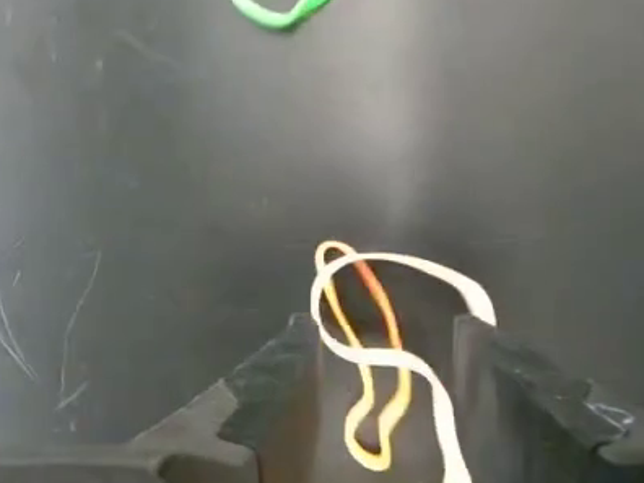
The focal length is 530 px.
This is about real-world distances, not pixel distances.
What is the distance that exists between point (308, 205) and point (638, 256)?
0.385ft

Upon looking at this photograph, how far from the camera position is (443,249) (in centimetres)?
18.2

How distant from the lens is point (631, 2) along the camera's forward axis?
17.5cm

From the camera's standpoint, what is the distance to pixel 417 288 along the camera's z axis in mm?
183

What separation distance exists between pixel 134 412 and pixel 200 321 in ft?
0.136

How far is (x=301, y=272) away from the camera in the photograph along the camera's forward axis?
0.604ft

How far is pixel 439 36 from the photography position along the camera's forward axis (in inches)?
6.99

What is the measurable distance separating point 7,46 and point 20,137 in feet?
0.102

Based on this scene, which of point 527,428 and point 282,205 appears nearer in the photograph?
point 527,428

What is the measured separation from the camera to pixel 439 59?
7.01 inches

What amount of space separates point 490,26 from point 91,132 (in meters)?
0.141

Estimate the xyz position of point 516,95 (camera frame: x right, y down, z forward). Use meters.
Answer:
(0.067, -0.050, 0.178)

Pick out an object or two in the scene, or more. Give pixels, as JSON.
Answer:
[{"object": "orange band", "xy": [369, 373]}, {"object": "pale tan band", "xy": [446, 425]}]

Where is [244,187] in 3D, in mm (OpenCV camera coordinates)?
(-26, -18, 183)

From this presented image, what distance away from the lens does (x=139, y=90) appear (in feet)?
0.597

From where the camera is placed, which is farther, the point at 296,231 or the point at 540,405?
the point at 296,231

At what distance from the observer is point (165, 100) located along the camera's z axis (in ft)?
0.597
